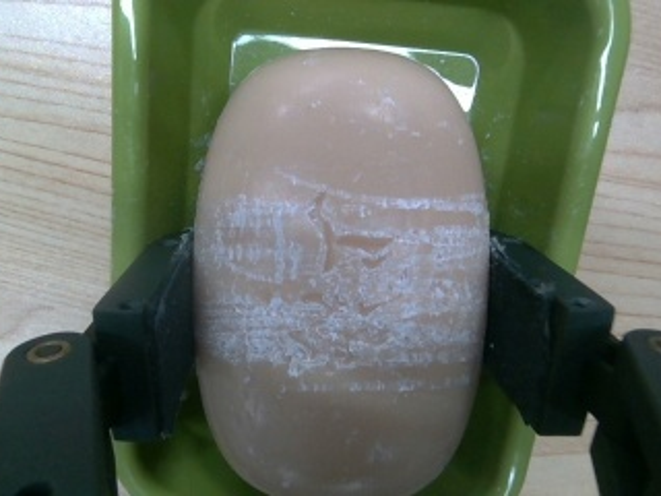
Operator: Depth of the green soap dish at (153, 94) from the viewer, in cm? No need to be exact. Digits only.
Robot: 8
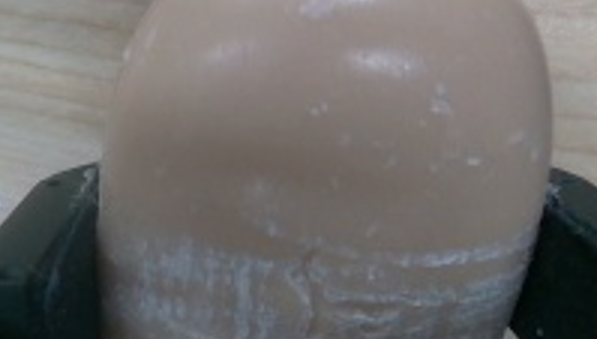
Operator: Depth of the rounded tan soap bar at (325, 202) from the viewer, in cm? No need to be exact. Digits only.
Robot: 7
